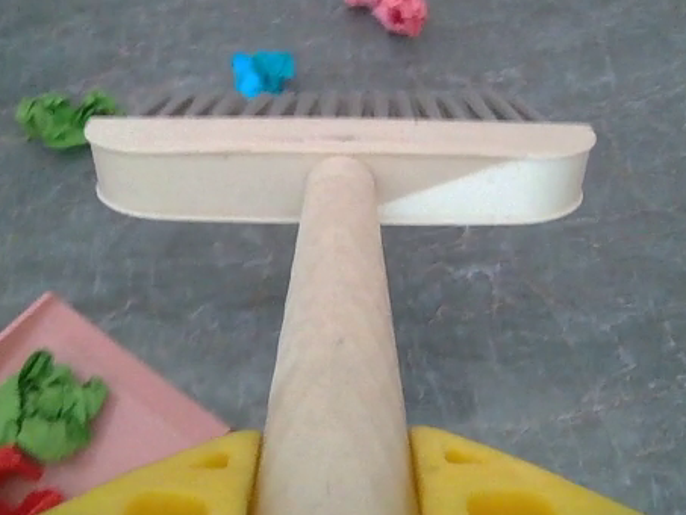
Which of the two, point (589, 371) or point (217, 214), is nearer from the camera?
point (217, 214)

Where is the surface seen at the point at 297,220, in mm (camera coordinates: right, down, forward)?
(-14, -11, 177)

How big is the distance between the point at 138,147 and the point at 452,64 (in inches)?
12.19

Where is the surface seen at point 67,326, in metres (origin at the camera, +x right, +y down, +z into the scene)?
(-0.166, 0.041, 0.355)

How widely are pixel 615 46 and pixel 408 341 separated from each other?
0.880 ft

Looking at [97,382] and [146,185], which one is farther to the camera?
[97,382]

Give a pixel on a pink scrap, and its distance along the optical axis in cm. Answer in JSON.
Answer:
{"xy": [388, 5], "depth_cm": 42.1}

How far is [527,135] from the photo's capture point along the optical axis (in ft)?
0.576

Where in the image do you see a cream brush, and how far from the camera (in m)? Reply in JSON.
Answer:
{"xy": [343, 167], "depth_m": 0.162}

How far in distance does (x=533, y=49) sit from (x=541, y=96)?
44mm

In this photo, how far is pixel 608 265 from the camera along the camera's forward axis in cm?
34.5

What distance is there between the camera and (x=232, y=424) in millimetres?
323

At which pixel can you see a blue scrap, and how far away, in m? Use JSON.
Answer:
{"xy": [259, 73], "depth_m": 0.398}

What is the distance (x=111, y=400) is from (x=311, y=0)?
33.3cm

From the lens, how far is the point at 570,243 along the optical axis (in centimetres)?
35.3

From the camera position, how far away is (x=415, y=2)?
0.414 meters

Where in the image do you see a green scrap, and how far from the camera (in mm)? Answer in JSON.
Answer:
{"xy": [40, 405], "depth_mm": 315}

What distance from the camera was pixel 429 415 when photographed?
0.316 metres

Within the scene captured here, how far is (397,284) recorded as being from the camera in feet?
1.152

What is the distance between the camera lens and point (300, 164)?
0.169 meters

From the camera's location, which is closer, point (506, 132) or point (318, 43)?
point (506, 132)
